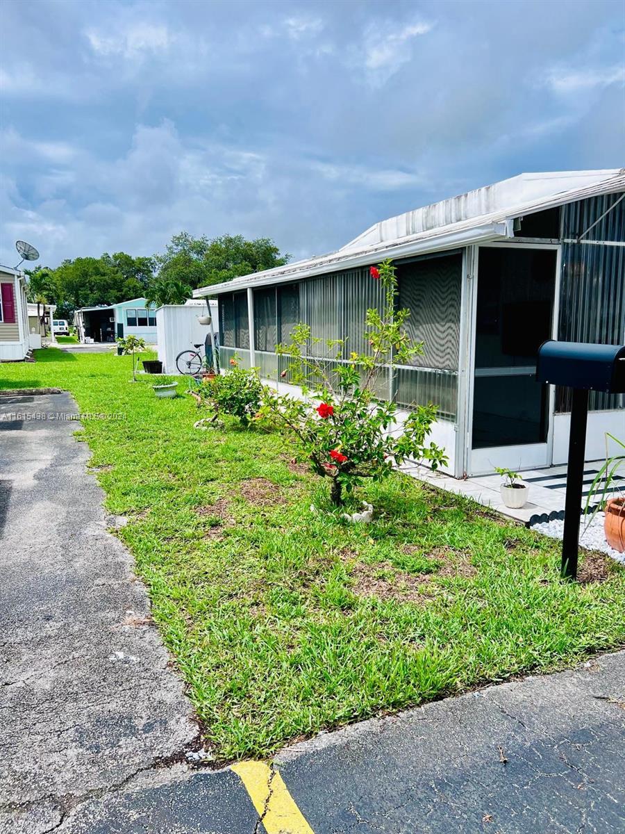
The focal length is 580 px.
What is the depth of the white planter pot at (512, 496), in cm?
485.2
